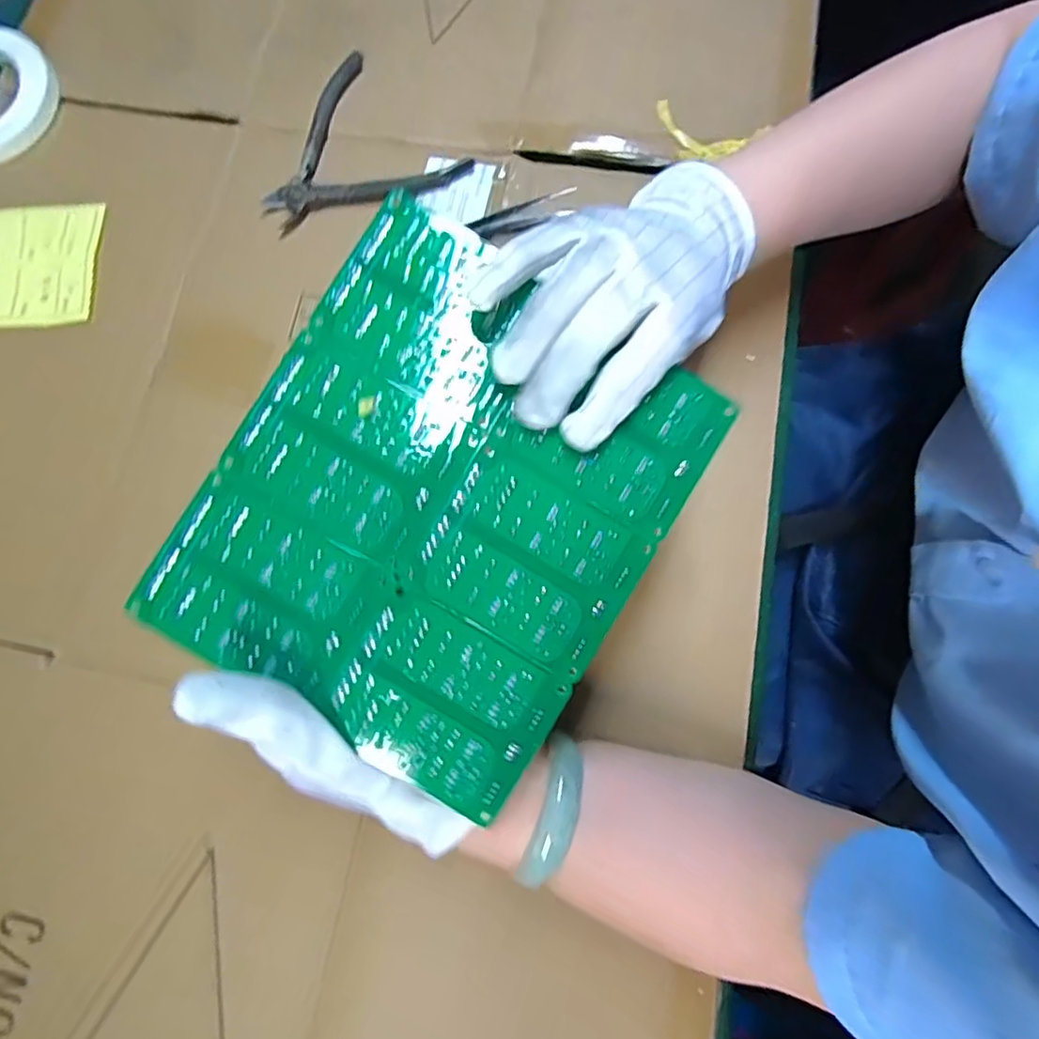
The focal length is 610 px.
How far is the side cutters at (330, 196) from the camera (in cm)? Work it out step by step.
Opposite edges: (263, 210), (473, 161)
Actual span ≈ 15.5 cm
Apparent span = sqrt((473 - 263)^2 + (210 - 161)^2) = 216 px
Depth = focal length * actual span / apparent span = 610 * 15.5 / 216 = 43.8 cm
